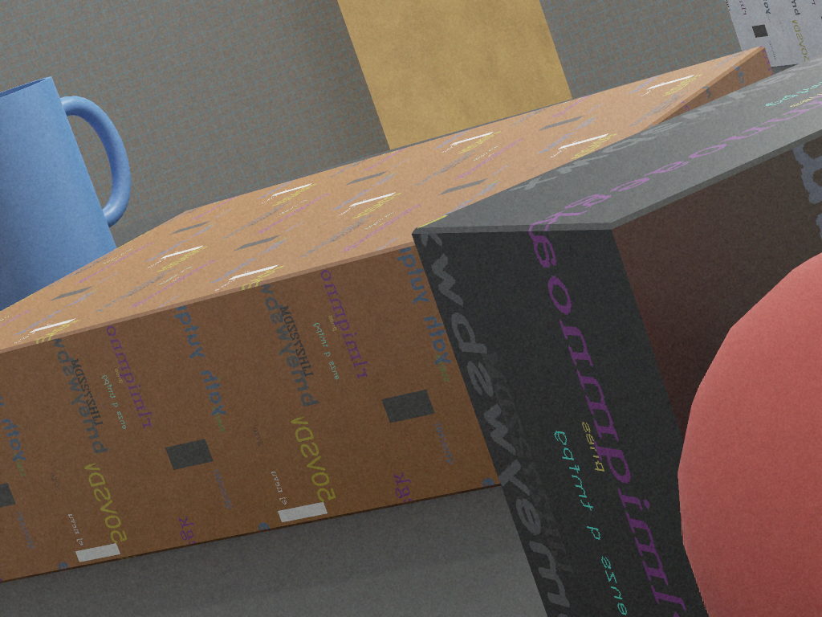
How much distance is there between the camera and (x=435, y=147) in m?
0.691

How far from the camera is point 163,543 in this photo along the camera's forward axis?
23.26 inches

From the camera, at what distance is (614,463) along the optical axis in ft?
1.236

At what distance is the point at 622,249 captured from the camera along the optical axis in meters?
0.349

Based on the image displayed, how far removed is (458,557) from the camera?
0.499 m

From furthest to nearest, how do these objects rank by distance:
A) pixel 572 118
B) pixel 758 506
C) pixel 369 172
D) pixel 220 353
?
1. pixel 369 172
2. pixel 572 118
3. pixel 220 353
4. pixel 758 506

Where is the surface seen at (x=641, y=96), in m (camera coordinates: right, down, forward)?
(0.063, -0.057, 0.639)

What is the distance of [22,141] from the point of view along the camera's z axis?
44.27 inches

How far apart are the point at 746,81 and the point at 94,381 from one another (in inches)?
7.70

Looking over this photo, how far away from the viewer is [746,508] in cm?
29.3

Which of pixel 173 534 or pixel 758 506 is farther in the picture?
pixel 173 534

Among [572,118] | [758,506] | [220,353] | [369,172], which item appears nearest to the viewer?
[758,506]

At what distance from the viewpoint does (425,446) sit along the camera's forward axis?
1.794ft

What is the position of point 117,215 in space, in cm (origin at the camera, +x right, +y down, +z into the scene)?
(-15.1, -4.8, 120.8)

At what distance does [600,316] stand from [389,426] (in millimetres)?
193

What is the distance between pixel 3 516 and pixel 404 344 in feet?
0.440

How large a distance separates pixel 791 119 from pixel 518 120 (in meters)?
0.302

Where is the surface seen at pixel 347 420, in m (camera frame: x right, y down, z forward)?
(-0.015, 0.026, 0.554)

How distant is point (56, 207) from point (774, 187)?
80.7 centimetres

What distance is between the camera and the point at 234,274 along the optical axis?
22.83 inches

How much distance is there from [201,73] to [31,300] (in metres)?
2.416

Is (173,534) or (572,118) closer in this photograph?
(173,534)

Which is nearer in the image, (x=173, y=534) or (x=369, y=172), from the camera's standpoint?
(x=173, y=534)
